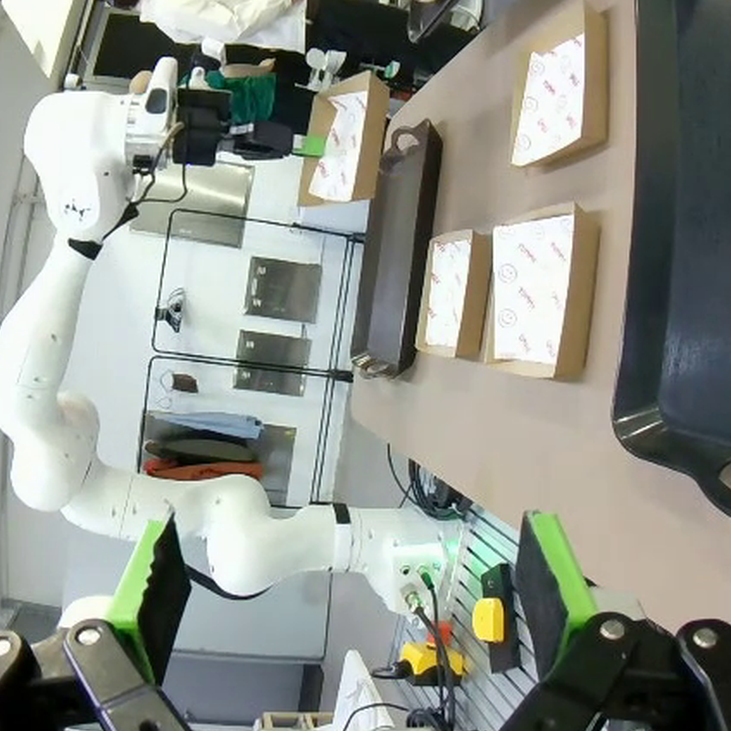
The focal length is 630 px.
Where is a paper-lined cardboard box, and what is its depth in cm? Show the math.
Pixel: (459, 262)
Endpoints: (446, 356), (464, 232)
Size in the image = sqrt((464 - 446)^2 + (356 - 232)^2) = 125 px
True size ≈ 14.6 cm
Distance = focal length * true size / size in the image = 630 * 14.6 / 125 = 73.6 cm
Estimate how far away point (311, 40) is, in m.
2.290
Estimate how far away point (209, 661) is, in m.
4.160
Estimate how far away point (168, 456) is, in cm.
397.4
